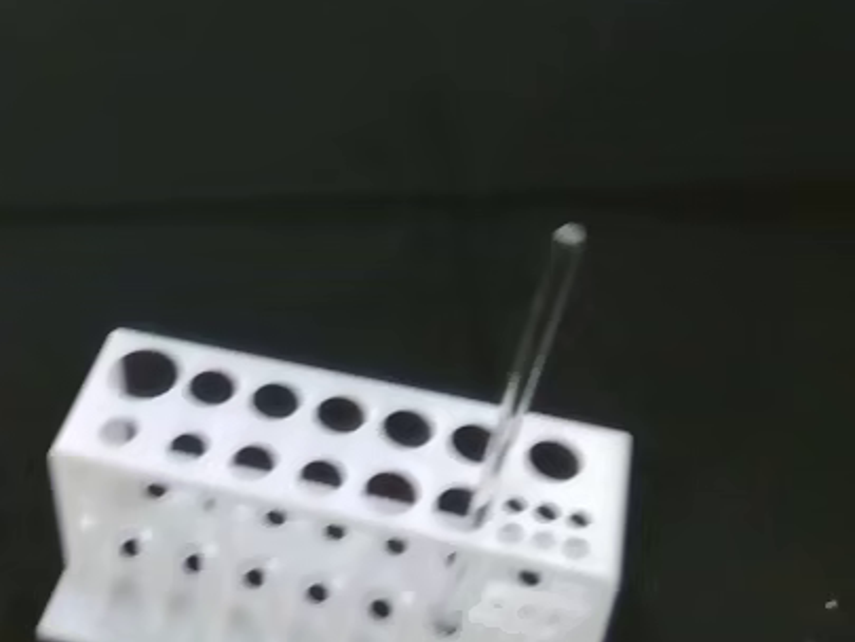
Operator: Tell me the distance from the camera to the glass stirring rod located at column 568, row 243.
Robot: ~39.0 cm
